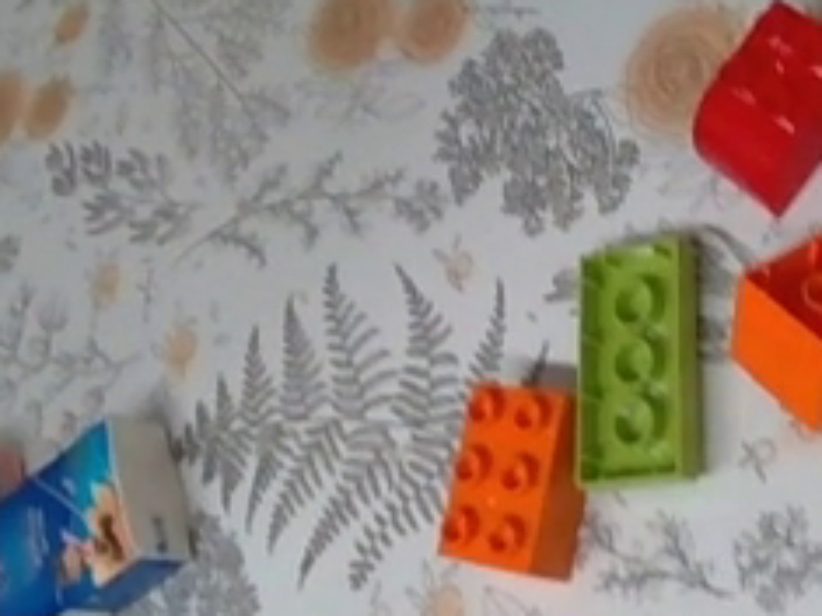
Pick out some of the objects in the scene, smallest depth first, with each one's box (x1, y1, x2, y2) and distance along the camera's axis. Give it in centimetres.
- green toy brick: [574, 238, 703, 490], 35.6 cm
- orange toy brick: [441, 385, 584, 578], 35.7 cm

